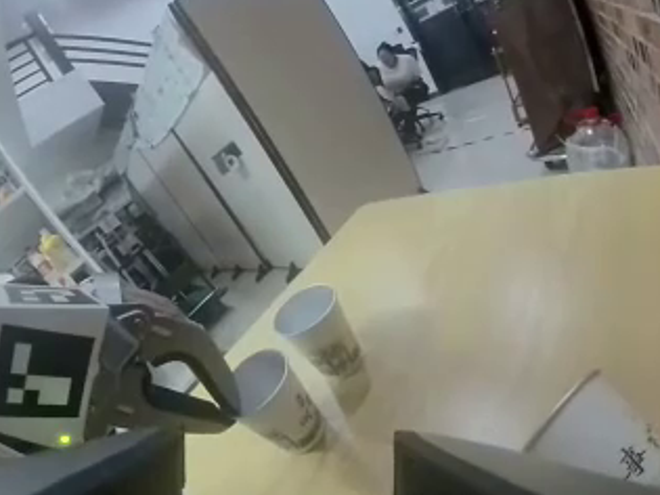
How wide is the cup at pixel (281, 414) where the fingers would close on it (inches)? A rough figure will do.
approximately 2in
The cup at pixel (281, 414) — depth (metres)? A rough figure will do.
approximately 0.25m
